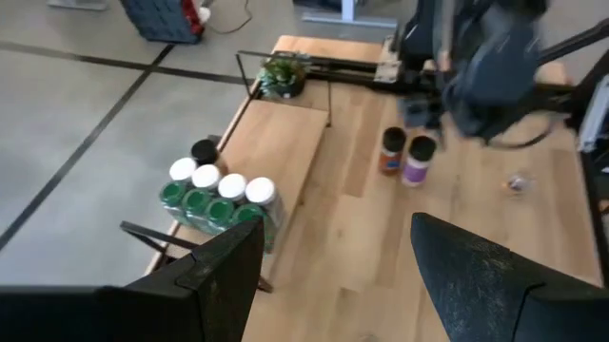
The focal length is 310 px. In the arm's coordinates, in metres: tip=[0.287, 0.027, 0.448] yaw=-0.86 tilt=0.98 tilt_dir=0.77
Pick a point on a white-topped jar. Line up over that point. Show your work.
White-topped jar: at (233, 183)
Where the gripper would land: below the picture
Offset right in the picture ≈ -0.157 m
Offset up in the picture ≈ 0.226 m
Picture right, in the arm's axes = (cos(yaw), sin(yaw)) = (cos(-0.86), sin(-0.86)) = (0.652, -0.758)
Picture up, in the arm's axes = (-sin(yaw), cos(yaw)) = (0.758, 0.652)
Move = offset right × picture right + offset up × picture up = -0.157 × (0.652, -0.758) + 0.226 × (0.758, 0.652) = (0.069, 0.266) m
Goal = tip + move = (0.287, 0.027) + (0.069, 0.266) = (0.356, 0.293) m
Distance to move = √(0.069² + 0.266²) = 0.275 m
Lined up before moving (within 0.02 m)? 0.275 ≥ 0.02, so no
